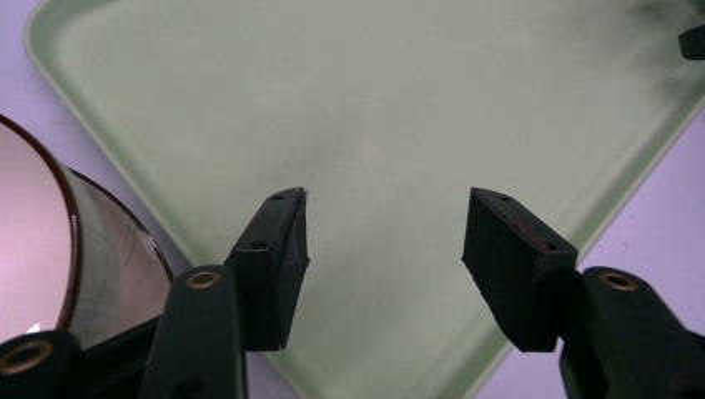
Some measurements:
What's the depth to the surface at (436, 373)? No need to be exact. The depth is 15 centimeters.
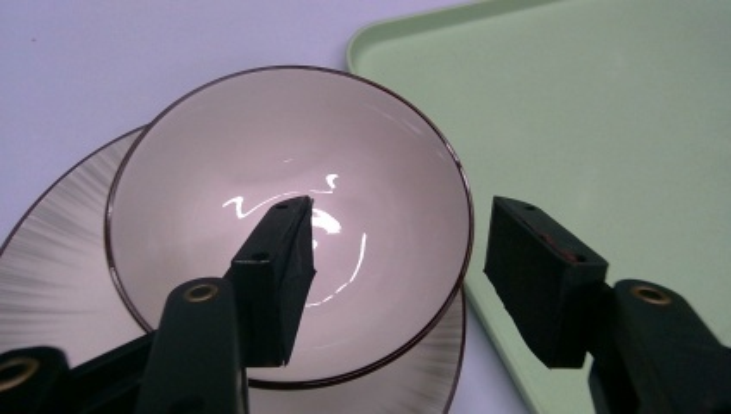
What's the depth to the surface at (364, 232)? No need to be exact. The depth is 19 centimeters.
